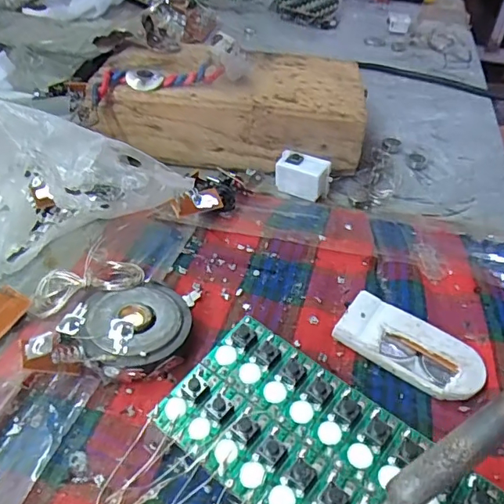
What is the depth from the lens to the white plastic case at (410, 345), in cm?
18.0
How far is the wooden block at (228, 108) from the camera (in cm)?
28.5
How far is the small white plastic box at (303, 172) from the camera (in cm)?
25.5
